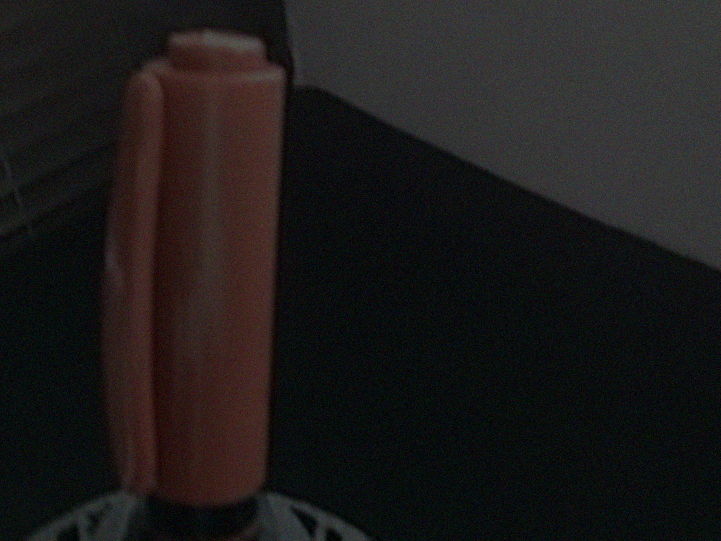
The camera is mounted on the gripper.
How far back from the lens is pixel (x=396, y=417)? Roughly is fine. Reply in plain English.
Pixel (x=396, y=417) has a depth from the camera of 53cm.
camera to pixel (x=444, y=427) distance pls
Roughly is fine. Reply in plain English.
The depth of pixel (x=444, y=427) is 52cm.
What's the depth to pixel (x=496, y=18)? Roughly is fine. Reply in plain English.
Pixel (x=496, y=18) sits 63cm from the camera.
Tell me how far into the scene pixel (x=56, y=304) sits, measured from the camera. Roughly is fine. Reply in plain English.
The distance from the camera to pixel (x=56, y=304) is 66cm.
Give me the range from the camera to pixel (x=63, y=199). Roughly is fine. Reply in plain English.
From the lens, pixel (x=63, y=199) is about 77cm away.
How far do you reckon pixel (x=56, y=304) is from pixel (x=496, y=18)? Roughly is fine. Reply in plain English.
The segment joining pixel (x=56, y=304) and pixel (x=496, y=18) has a length of 30cm.
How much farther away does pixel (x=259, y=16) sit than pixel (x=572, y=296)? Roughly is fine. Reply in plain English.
Behind pixel (x=572, y=296), at a greater camera distance, sits pixel (x=259, y=16), by 23cm.
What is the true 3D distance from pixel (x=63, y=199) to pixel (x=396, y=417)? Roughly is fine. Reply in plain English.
The segment joining pixel (x=63, y=199) and pixel (x=396, y=417) has a length of 34cm.
